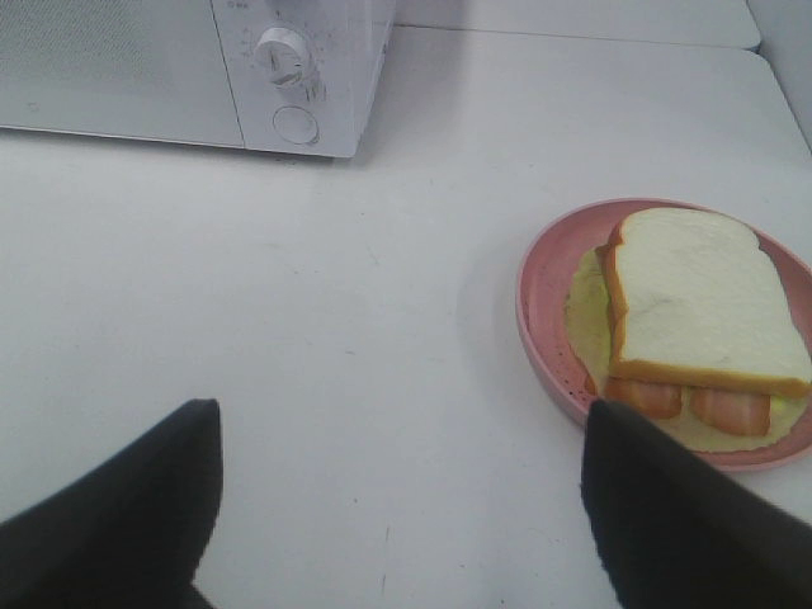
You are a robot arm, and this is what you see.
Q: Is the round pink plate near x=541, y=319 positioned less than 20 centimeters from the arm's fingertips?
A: No
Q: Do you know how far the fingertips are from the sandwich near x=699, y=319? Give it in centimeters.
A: 31.3 centimeters
